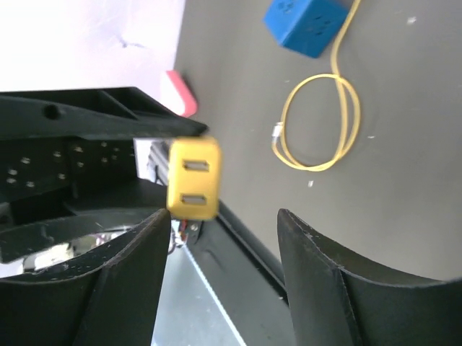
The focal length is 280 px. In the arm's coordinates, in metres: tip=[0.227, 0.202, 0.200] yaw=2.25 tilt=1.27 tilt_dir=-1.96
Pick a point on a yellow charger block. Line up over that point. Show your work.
Yellow charger block: pixel (195, 163)
Where the gripper would land: (400, 213)
Offset right in the image ≈ 0.001 m
Offset up in the image ≈ 0.024 m
Image right, in the arm's axes = (cos(yaw), sin(yaw)) = (cos(2.25), sin(2.25)) = (-0.628, 0.778)
Image up, in the arm's axes = (-sin(yaw), cos(yaw)) = (-0.778, -0.628)
Move = offset right × image right + offset up × image up = 0.001 × (-0.628, 0.778) + 0.024 × (-0.778, -0.628) = (-0.019, -0.014) m
Goal = tip + move = (0.227, 0.202) + (-0.019, -0.014) = (0.208, 0.188) m
Distance to move = √((-0.019)² + (-0.014)²) = 0.024 m
Lined up before the move (within 0.02 m)? 0.024 ≥ 0.02, so no
